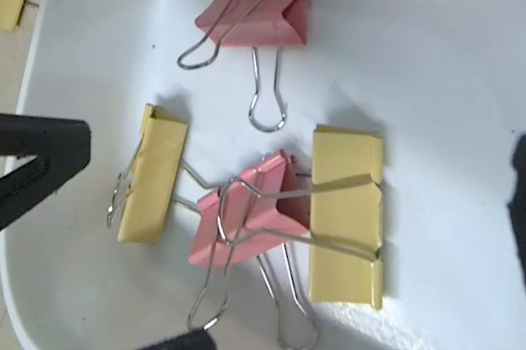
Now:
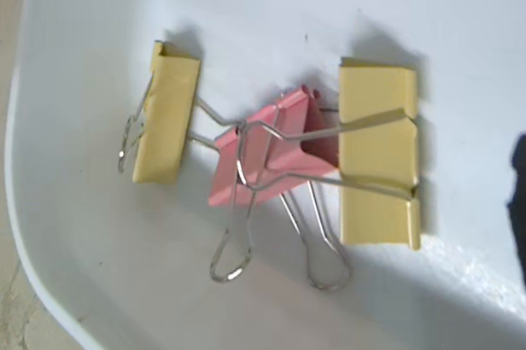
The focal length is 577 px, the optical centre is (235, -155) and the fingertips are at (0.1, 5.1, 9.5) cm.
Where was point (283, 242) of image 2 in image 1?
[257, 303]
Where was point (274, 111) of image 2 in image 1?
[254, 174]
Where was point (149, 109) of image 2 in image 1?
[138, 170]
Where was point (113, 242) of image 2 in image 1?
[96, 297]
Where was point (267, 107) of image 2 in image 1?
[248, 171]
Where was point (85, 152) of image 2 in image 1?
[76, 209]
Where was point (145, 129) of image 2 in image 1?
[133, 189]
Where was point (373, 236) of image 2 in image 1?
[340, 296]
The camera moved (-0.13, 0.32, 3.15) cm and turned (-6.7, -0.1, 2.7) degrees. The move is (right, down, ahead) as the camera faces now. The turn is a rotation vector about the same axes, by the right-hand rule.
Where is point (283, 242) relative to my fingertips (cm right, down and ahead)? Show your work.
In image 1: (257, 303)
Lens distortion: small
Corrected for the turn = (257, 303) rotated by (6.7, 0.1, -2.7) degrees = (275, 201)
Disparity in y = 201 - 242 = -41 px
Pixels from centre = 201 - (-155) = 356 px
Depth = (focal length * move down - pixels from centre * move ahead) / disparity = (577 * 0.32 - 356 * 3.15) / (-41) = (184.64 - 1121.4) / (-41) = -936.76 / (-41) = 22.8 cm
Right of the camera ≈ 1.9 cm
Down from the camera ≈ 14.7 cm
Offset = (right, down, depth) - fingertips = (1.9, 14.7, 22.8) - (0.1, 5.1, 9.5) = (1.8, 9.6, 13.3) cm
Between the fingers? no
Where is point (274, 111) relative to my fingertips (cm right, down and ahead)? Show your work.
In image 1: (254, 174)
Lens distortion: small, but non-square pixels can throw off triangulation
Depth ≈ 22.4 cm
Right of the camera ≈ 1.5 cm
Down from the camera ≈ 9.7 cm
Offset = (right, down, depth) - fingertips = (1.5, 9.7, 22.4) - (0.1, 5.1, 9.5) = (1.4, 4.6, 12.9) cm
Between the fingers? no
